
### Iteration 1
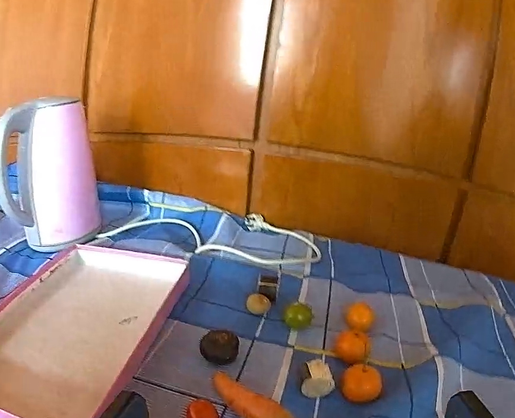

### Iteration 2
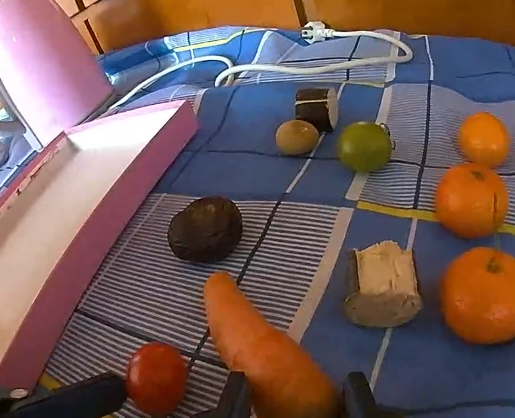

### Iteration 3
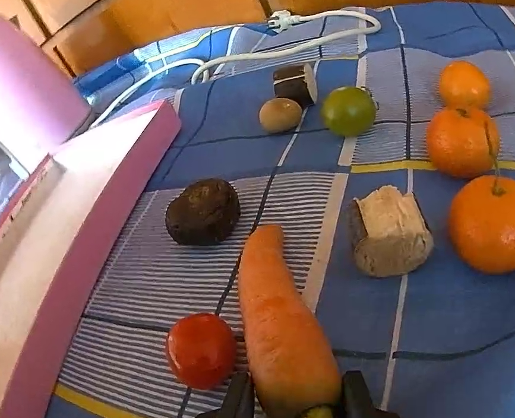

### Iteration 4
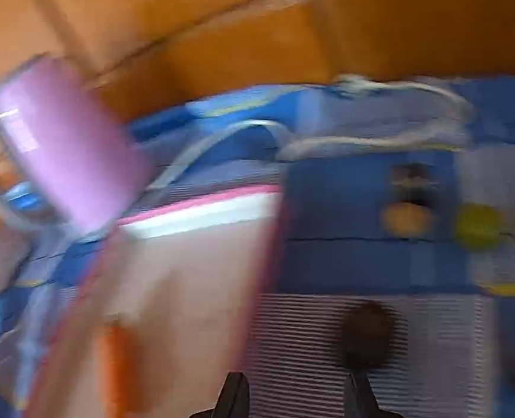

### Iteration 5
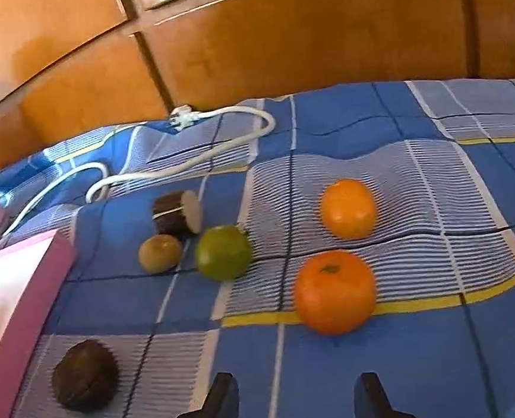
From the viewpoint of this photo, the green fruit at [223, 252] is 0.20 meters away.
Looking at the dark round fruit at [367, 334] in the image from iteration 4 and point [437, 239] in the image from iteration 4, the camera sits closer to the dark round fruit at [367, 334] in the image from iteration 4.
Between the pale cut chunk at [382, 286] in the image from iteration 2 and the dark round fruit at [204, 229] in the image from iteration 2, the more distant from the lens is the dark round fruit.
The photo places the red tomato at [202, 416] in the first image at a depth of 0.25 meters.
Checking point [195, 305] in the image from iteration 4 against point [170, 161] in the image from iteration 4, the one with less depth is point [195, 305] in the image from iteration 4.
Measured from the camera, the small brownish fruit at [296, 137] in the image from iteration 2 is 0.24 meters away.
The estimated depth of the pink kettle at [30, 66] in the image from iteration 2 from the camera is 0.37 meters.
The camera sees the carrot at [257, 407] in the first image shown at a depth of 0.26 meters.
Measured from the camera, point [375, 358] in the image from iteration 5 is 0.14 meters away.
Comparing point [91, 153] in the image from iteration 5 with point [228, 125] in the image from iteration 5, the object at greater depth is point [91, 153] in the image from iteration 5.
